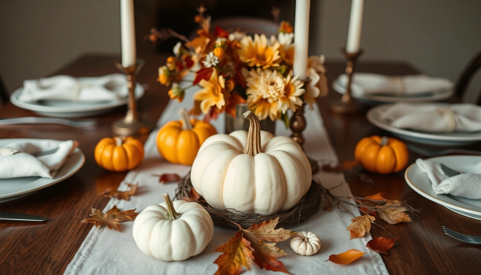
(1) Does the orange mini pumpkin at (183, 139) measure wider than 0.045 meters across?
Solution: Yes.
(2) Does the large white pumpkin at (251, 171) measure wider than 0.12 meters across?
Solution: Yes.
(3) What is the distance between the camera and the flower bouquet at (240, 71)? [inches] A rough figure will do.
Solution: From where the picture was taken, the flower bouquet at (240, 71) is about 40 inches away.
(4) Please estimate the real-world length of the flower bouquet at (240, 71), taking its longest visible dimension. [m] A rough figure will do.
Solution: The longest visible dimension of the flower bouquet at (240, 71) is 0.32 meters.
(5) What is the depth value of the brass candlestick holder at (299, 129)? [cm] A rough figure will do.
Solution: In camera coordinates, the brass candlestick holder at (299, 129) has a depth of 101 centimeters.
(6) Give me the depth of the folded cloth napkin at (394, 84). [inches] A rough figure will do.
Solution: The camera sees the folded cloth napkin at (394, 84) at a depth of 55 inches.
